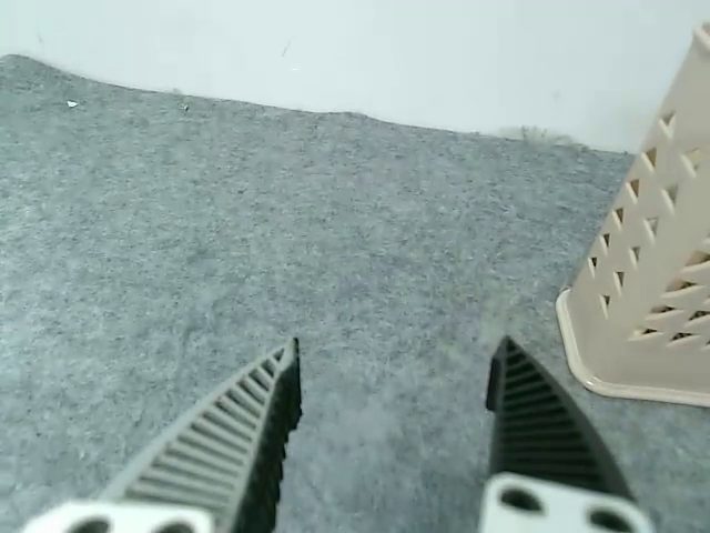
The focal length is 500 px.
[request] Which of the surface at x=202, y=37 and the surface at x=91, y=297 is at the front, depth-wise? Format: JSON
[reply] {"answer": "surface at x=91, y=297"}
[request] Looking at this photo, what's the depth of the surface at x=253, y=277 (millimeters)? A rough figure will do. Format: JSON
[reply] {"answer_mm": 286}
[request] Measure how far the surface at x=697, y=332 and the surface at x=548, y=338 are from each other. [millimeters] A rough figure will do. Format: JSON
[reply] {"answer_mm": 64}
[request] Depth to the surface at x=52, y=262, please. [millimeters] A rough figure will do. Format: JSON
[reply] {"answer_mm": 291}
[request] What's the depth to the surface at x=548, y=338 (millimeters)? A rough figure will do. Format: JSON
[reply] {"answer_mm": 261}
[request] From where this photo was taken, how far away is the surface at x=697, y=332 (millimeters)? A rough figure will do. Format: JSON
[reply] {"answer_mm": 221}
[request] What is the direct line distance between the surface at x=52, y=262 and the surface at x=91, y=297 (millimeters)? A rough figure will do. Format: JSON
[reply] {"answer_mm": 40}
